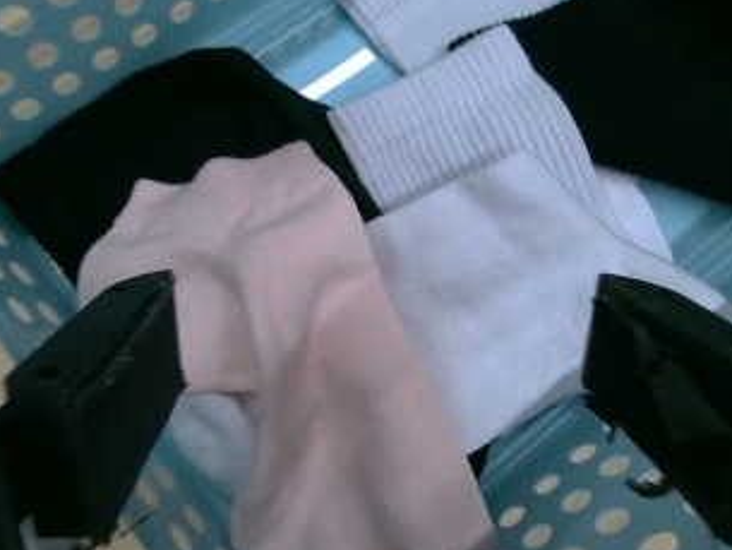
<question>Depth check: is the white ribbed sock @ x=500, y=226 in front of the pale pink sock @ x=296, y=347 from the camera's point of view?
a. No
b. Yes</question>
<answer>a</answer>
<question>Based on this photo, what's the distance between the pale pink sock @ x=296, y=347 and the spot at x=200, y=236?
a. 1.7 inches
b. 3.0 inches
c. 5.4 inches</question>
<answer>a</answer>
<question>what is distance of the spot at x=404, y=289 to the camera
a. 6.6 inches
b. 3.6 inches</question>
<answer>a</answer>
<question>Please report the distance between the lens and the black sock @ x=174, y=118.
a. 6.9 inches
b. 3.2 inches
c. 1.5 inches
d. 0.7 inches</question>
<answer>a</answer>
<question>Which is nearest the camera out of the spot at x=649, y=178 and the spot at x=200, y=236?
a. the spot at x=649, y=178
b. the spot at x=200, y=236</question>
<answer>b</answer>
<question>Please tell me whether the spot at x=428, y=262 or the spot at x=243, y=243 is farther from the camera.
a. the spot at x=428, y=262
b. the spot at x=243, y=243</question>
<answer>a</answer>
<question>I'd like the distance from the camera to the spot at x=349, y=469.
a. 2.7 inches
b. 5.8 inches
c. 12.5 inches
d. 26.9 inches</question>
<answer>b</answer>
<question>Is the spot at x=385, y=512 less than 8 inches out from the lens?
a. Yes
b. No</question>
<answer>a</answer>
